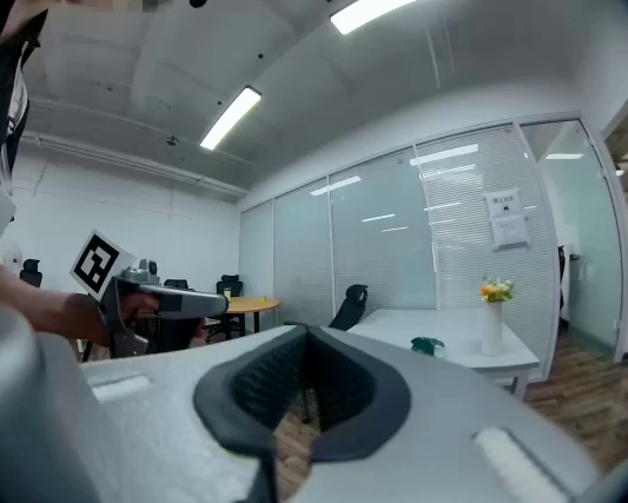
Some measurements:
Going straight from pixel x=259, y=223 to the table @ x=449, y=336 covers 3.03 m.
The distance between the lens and the table @ x=449, y=336 is 0.83 m.
Pixel x=277, y=231 and pixel x=434, y=222 sit about 2.16 m from each other.
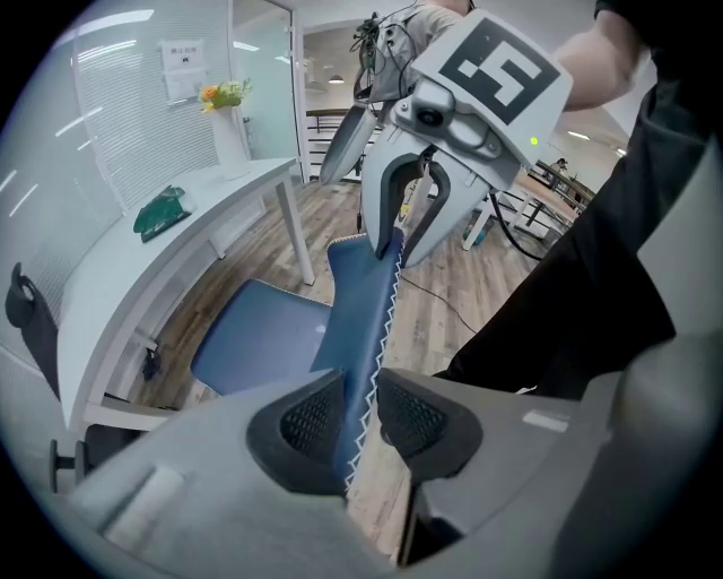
Going straight from pixel x=320, y=239 to pixel x=373, y=212 covers 1.38 m.
The distance between the lens and pixel x=282, y=146 is 1.71 m.
Pixel x=238, y=278 and pixel x=272, y=230 sit about 0.61 m from each other.
